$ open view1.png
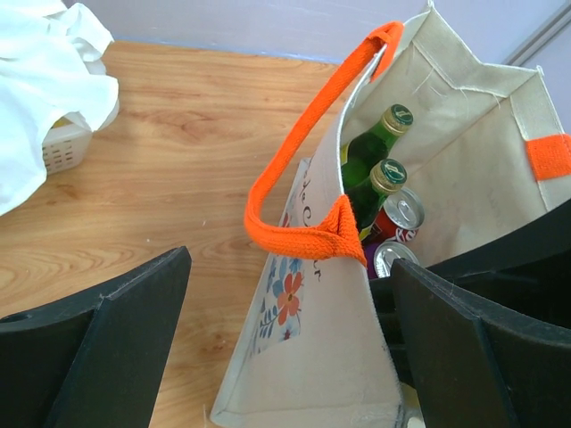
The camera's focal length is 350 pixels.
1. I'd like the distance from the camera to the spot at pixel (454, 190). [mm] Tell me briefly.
The camera is 374 millimeters from the spot at pixel (454, 190).
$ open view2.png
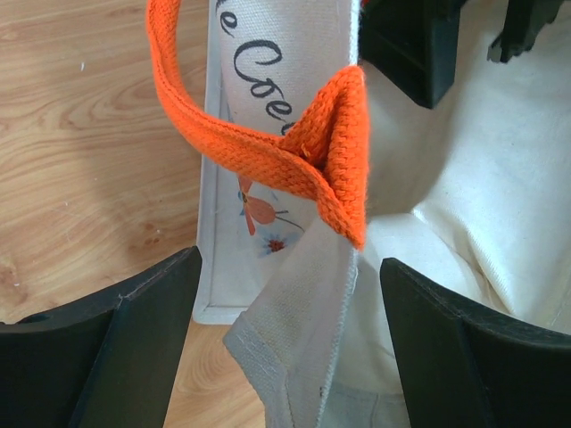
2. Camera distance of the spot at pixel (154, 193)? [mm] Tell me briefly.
The depth is 259 millimeters.
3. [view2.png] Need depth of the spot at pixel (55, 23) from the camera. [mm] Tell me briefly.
Around 253 millimeters.
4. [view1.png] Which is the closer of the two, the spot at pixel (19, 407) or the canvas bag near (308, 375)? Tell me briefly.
The nearer one is the spot at pixel (19, 407).
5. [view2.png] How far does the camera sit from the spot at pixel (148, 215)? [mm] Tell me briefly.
The spot at pixel (148, 215) sits about 255 millimeters away.
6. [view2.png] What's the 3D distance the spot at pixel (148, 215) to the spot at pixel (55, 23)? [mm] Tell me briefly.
roughly 156 millimeters
